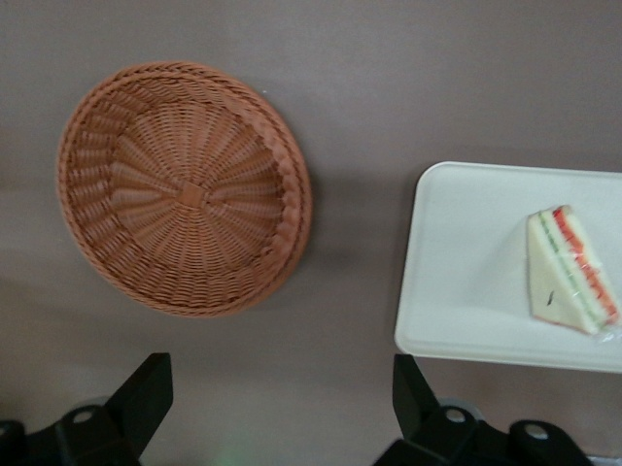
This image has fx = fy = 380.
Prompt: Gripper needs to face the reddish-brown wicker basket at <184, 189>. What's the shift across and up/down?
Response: 14.4 cm to the left; 6.1 cm up

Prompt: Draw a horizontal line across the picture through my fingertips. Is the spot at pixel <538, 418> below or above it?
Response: below

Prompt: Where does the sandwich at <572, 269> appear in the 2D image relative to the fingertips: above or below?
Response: above

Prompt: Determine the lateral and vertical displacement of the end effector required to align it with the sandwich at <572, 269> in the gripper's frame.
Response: 30.2 cm to the right; 2.4 cm down

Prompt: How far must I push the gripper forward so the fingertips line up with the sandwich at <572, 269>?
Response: 25.0 cm

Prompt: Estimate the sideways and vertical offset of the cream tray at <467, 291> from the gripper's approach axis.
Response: 21.7 cm to the right; 7.2 cm down

